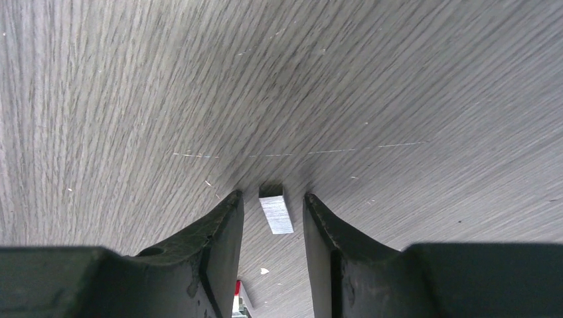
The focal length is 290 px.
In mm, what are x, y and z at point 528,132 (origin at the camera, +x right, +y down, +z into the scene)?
(103, -13, 117)

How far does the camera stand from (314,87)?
103 mm

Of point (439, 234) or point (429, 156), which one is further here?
point (439, 234)

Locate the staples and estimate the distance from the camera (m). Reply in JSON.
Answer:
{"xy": [275, 213], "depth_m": 0.150}

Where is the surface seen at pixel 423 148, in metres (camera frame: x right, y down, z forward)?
(0.063, -0.006, 0.124)

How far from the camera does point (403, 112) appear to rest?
11.0 cm

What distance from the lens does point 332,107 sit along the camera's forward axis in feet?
0.357

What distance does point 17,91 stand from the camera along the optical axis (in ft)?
0.343

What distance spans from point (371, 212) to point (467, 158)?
5.5cm

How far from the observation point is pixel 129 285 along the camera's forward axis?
40mm

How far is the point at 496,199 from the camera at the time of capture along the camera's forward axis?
14.9 cm

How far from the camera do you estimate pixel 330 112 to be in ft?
0.362

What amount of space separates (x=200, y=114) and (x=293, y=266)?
14.2 cm

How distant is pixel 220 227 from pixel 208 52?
5.7cm

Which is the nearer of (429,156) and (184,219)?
(429,156)

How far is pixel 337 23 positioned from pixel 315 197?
7.3 cm

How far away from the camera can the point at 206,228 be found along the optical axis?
92mm

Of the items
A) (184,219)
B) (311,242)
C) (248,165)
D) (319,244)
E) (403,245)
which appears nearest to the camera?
(319,244)
